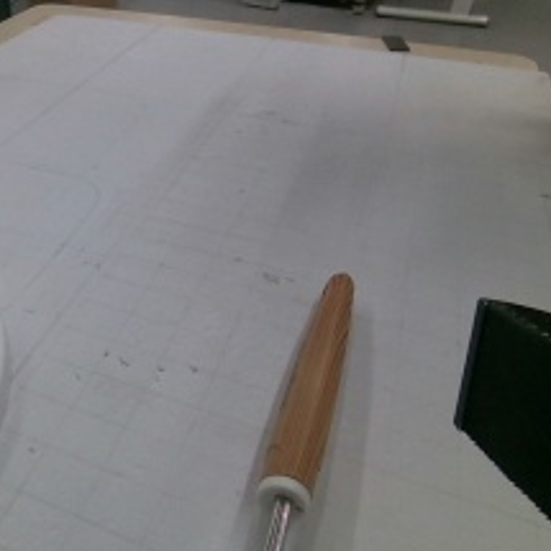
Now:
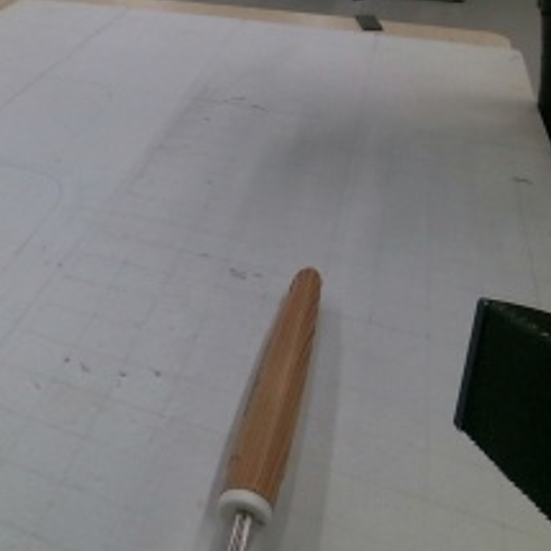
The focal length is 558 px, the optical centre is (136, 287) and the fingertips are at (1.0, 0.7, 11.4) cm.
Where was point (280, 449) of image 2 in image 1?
[317, 442]
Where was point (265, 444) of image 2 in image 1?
[303, 435]
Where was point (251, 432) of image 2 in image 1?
[289, 424]
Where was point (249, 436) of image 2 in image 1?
[288, 428]
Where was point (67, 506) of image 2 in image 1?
[109, 490]
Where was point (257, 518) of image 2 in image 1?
[296, 505]
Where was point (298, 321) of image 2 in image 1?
[332, 324]
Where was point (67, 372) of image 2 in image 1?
[107, 366]
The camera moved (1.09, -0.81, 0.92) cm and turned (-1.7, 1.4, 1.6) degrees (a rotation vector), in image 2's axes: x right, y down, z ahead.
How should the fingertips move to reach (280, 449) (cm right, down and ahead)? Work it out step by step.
Match in image 1: (317, 442)
Lens distortion: small
Without the rotation = (317, 442) rotated by (1.7, -1.4, -1.6) degrees = (305, 418)
Parallax in y = 418 - 449 = -31 px
Pixels from centre = 418 - 287 = 131 px
Depth = (focal length · move down - pixels from centre · move ahead) / parallax = (558 · (-0.81) - 131 · 0.92) / (-31) = (-451.98 - 120.52) / (-31) = -572.5 / (-31) = 18.5 cm
Right of the camera = (x - centre x) · depth / focal length = (280 - 136) · 18.5 / 558 = 4.8 cm
Down from the camera = (y - centre y) · depth / focal length = (449 - 287) · 18.5 / 558 = 5.4 cm
Offset = (right, down, depth) - fingertips = (4.8, 5.4, 18.5) - (1.0, 0.7, 11.4) = (3.8, 4.7, 7.1) cm
Between the fingers? no
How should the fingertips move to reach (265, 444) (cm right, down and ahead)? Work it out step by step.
Match in image 1: (303, 435)
Lens distortion: small
Without the rotation = (303, 435) rotated by (1.7, -1.4, -1.6) degrees = (291, 412)
Parallax in y = 412 - 444 = -32 px
Pixels from centre = 412 - 287 = 125 px
Depth = (focal length · move down - pixels from centre · move ahead) / parallax = (558 · (-0.81) - 125 · 0.92) / (-32) = (-451.98 - 115) / (-32) = -566.98 / (-32) = 17.7 cm
Right of the camera = (x - centre x) · depth / focal length = (265 - 136) · 17.7 / 558 = 4.1 cm
Down from the camera = (y - centre y) · depth / focal length = (444 - 287) · 17.7 / 558 = 5.0 cm
Offset = (right, down, depth) - fingertips = (4.1, 5.0, 17.7) - (1.0, 0.7, 11.4) = (3.1, 4.3, 6.3) cm
Between the fingers? no
